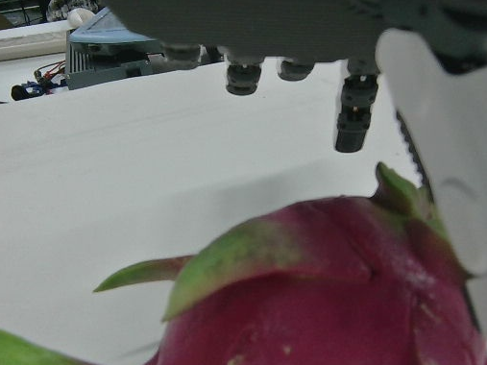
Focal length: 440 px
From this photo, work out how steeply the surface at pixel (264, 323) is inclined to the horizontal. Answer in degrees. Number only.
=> 12
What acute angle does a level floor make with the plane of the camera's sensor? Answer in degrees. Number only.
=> 53
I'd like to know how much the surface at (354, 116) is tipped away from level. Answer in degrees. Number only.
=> 68
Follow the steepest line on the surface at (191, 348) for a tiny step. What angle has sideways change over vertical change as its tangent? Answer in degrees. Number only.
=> 56
